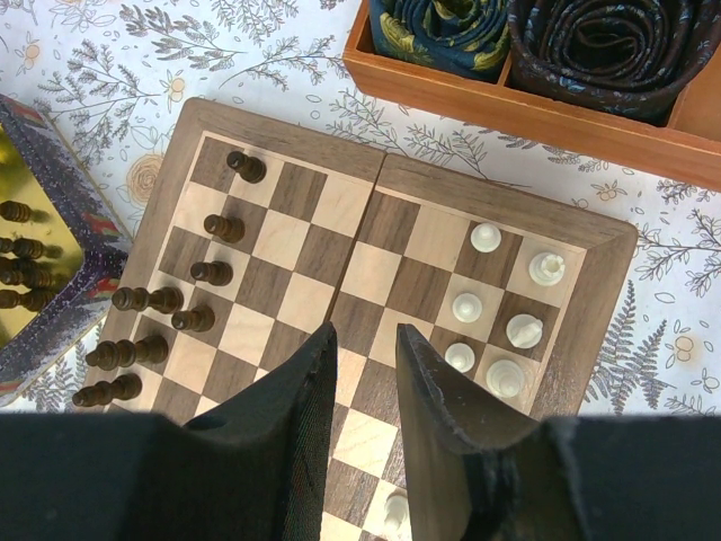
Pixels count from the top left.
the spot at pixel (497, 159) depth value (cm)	29
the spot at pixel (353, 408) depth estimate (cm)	28
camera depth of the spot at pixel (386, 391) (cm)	27
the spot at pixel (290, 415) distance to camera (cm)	8
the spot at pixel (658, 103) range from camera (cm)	22
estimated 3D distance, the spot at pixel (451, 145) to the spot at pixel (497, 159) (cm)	3
